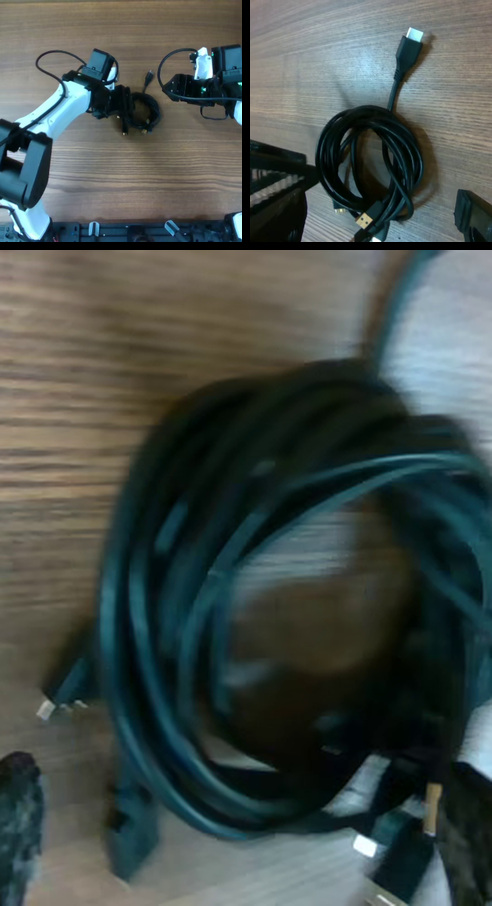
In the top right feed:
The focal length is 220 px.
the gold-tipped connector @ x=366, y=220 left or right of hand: Left
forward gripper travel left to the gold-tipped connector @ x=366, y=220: 2.8 in
